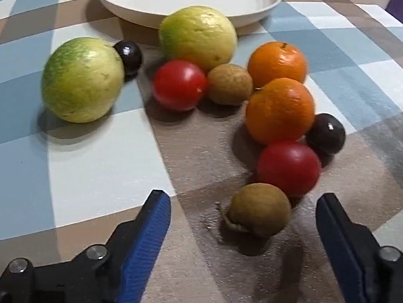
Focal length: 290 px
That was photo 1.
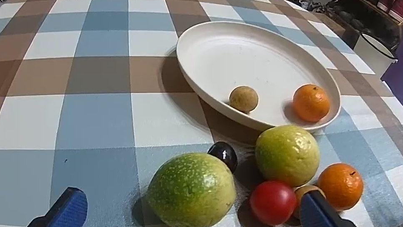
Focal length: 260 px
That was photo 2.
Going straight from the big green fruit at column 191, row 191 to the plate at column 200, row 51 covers 206 mm.
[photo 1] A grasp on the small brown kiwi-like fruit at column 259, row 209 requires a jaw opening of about 28 mm.
